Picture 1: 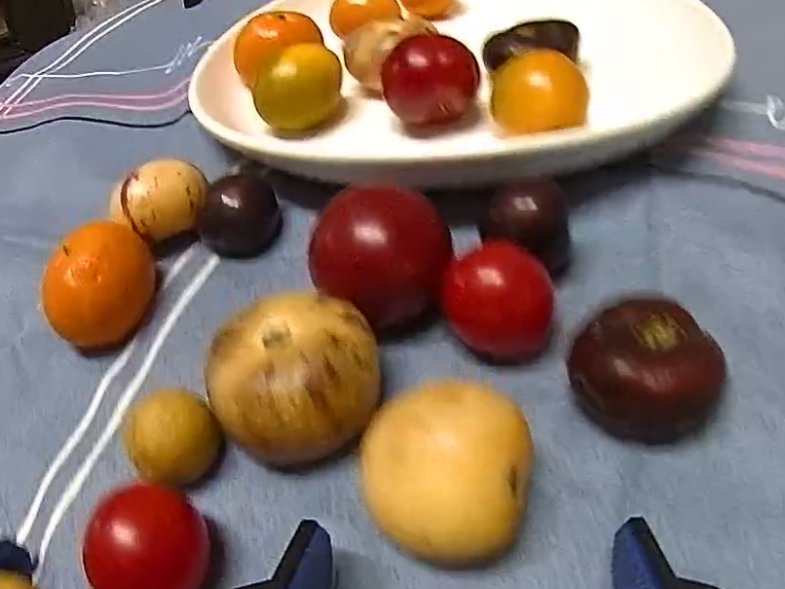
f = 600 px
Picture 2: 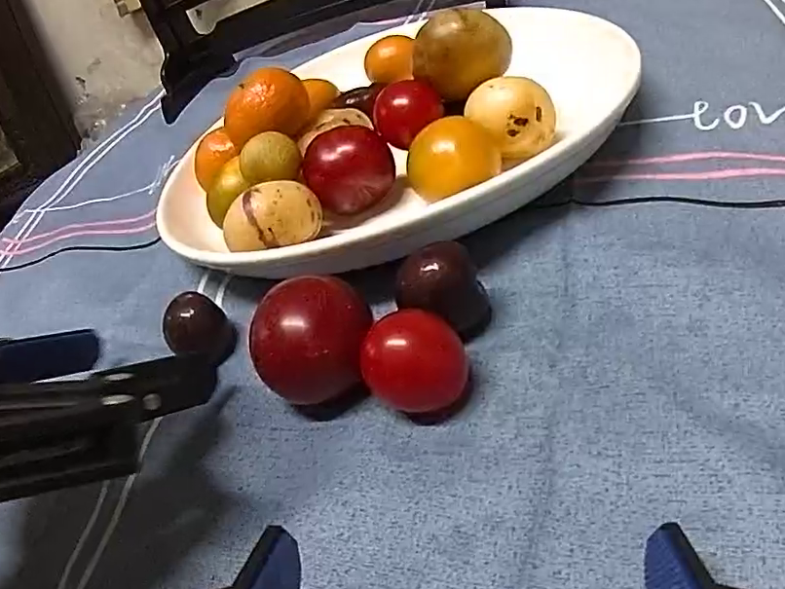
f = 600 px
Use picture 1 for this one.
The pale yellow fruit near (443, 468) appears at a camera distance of 11.6cm.
